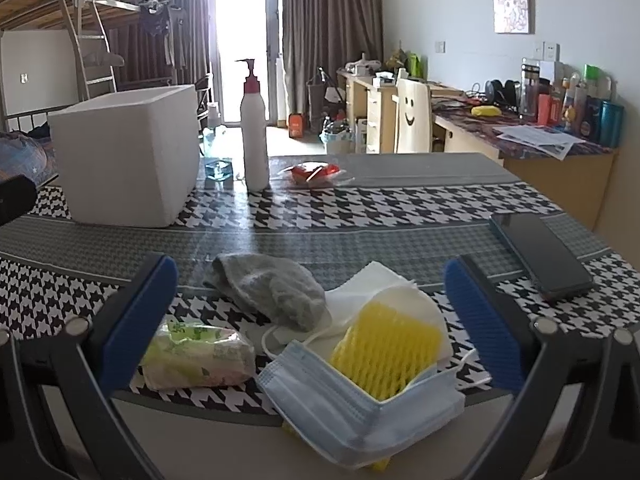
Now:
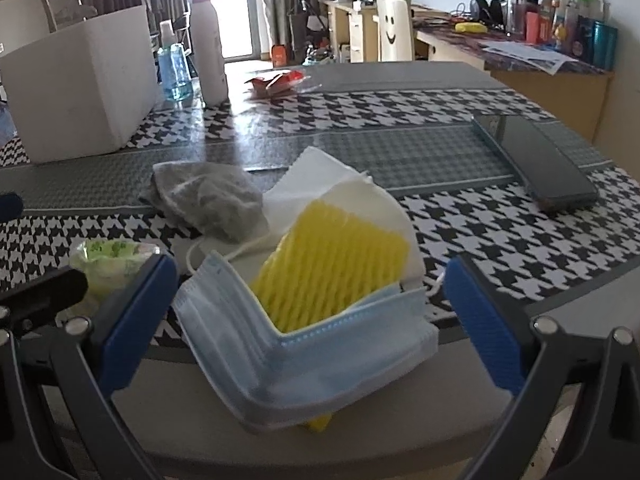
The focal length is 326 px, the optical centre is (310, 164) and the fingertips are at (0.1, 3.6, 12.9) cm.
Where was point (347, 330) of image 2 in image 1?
[411, 398]
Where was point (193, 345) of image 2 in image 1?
[285, 412]
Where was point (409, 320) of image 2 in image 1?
[446, 390]
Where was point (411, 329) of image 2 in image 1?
[447, 396]
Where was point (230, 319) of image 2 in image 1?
[321, 392]
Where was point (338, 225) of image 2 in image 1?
[390, 322]
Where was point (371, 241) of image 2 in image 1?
[415, 334]
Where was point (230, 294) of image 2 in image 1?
[318, 375]
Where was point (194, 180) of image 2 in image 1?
[261, 275]
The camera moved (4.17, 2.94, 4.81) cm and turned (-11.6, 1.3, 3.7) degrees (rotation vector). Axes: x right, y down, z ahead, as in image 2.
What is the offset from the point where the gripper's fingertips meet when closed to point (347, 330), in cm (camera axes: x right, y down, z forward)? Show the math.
Same point in image 1: (411, 398)
Lens distortion: too large to triangulate
Depth by eye: about 10.3 cm
Right of the camera: about 1.3 cm
Down from the camera: about 5.8 cm
From the fingertips = (right, down, depth) - fingertips = (1.3, 5.8, 10.3) - (0.1, 3.6, 12.9) = (1.2, 2.2, -2.6) cm
Between the fingers? maybe
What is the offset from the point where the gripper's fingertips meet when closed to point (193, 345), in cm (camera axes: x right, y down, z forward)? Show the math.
Same point in image 1: (285, 412)
Lens distortion: too large to triangulate
Depth by eye: about 11.9 cm
Right of the camera: about -5.1 cm
Down from the camera: about 7.9 cm
From the fingertips = (right, down, depth) - fingertips = (-5.1, 7.9, 11.9) - (0.1, 3.6, 12.9) = (-5.2, 4.3, -1.0) cm
Between the fingers? no
